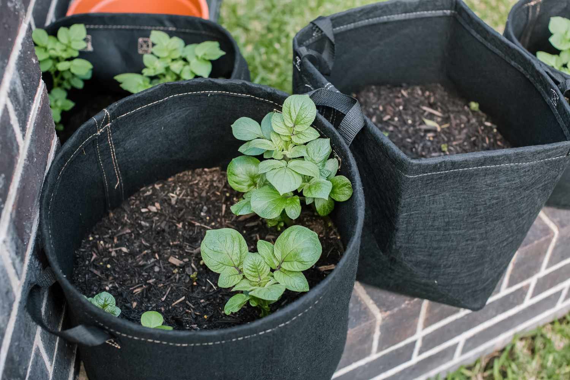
(1) What's the camera depth reading for the grow bag handle at <69, 334>?
Solution: 0.957 m
